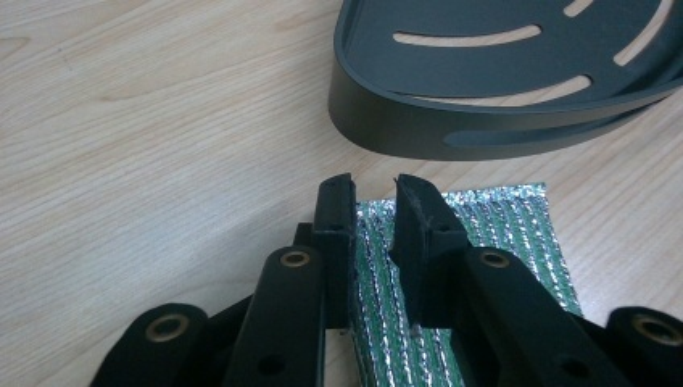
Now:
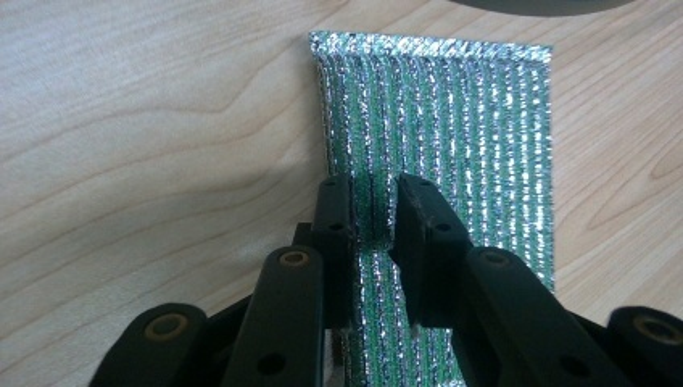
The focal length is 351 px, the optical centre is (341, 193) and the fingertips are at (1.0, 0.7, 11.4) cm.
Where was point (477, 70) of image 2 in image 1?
[472, 214]
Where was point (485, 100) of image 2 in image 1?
[485, 239]
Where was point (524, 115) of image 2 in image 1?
[529, 247]
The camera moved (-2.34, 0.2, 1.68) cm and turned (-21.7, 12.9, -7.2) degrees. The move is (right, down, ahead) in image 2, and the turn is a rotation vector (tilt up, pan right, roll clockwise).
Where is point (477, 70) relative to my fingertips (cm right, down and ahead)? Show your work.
Same point in image 1: (472, 214)
Lens distortion: small
With the camera's turn undone = (472, 214) rotated by (21.7, -12.9, 7.2) degrees = (395, 91)
Parallax in x = 395 - 477 = -82 px
Pixels from centre = 395 - 341 = 54 px
Depth = (focal length · move right - pixels from centre · move ahead) / parallax = (351 · (-2.34) - 54 · 1.68) / (-82) = (-821.34 - 90.72) / (-82) = -912.06 / (-82) = 11.1 cm
Right of the camera = (x - centre x) · depth / focal length = (477 - 341) · 11.1 / 351 = 4.3 cm
Down from the camera = (y - centre y) · depth / focal length = (70 - 193) · 11.1 / 351 = -3.9 cm
Offset = (right, down, depth) - fingertips = (4.3, -3.9, 11.1) - (1.0, 0.7, 11.4) = (3.3, -4.6, -0.3) cm
Between the fingers? no
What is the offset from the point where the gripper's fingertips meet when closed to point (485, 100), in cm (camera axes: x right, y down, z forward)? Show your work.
Same point in image 1: (485, 239)
Lens distortion: small
With the camera's turn undone = (485, 239) rotated by (21.7, -12.9, 7.2) degrees = (402, 117)
Parallax in x = 402 - 485 = -83 px
Pixels from centre = 402 - 341 = 61 px
Depth = (focal length · move right - pixels from centre · move ahead) / parallax = (351 · (-2.34) - 61 · 1.68) / (-83) = (-821.34 - 102.48) / (-83) = -923.82 / (-83) = 11.1 cm
Right of the camera = (x - centre x) · depth / focal length = (485 - 341) · 11.1 / 351 = 4.6 cm
Down from the camera = (y - centre y) · depth / focal length = (100 - 193) · 11.1 / 351 = -2.9 cm
Offset = (right, down, depth) - fingertips = (4.6, -2.9, 11.1) - (1.0, 0.7, 11.4) = (3.6, -3.6, -0.3) cm
Between the fingers? no
